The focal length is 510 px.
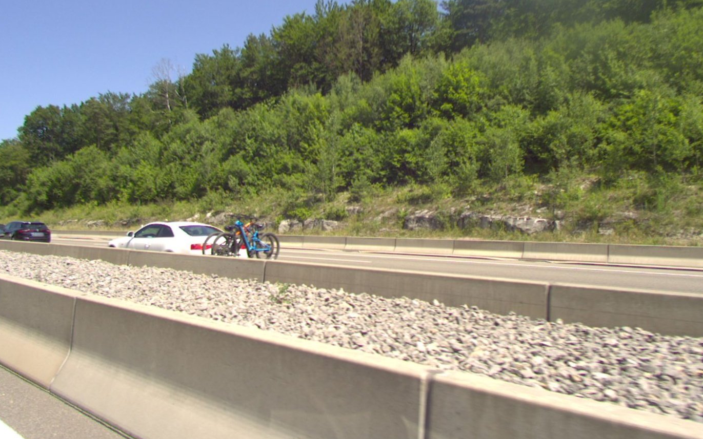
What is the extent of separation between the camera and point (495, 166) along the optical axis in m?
36.0

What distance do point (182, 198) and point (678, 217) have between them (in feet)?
154

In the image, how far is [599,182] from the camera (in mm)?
30749

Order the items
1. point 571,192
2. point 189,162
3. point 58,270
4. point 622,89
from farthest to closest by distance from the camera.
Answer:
1. point 189,162
2. point 622,89
3. point 571,192
4. point 58,270

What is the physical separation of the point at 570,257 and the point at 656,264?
10.3ft

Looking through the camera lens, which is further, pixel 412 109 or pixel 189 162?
pixel 189 162

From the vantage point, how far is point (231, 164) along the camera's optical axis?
5336 centimetres

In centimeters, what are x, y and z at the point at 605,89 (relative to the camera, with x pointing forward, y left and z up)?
(3511, -1701, 848)

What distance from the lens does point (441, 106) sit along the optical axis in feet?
141

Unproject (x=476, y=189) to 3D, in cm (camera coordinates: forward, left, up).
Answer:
(3430, -821, 193)

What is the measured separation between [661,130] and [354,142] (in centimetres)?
2282

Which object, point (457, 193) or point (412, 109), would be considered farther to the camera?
point (412, 109)

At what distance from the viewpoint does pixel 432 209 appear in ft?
112

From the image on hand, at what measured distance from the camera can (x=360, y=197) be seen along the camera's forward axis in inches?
1593

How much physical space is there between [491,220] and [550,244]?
4.33 meters

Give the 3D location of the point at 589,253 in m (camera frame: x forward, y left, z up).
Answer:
(22.31, -10.06, -1.39)

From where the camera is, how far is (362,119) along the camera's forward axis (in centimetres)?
4741

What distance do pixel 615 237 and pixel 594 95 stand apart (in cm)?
1351

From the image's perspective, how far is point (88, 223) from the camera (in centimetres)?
6207

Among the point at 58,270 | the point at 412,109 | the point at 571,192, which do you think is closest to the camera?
the point at 58,270

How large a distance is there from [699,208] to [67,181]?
244ft

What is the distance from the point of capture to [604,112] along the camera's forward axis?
3396 centimetres

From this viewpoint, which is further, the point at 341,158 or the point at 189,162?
the point at 189,162
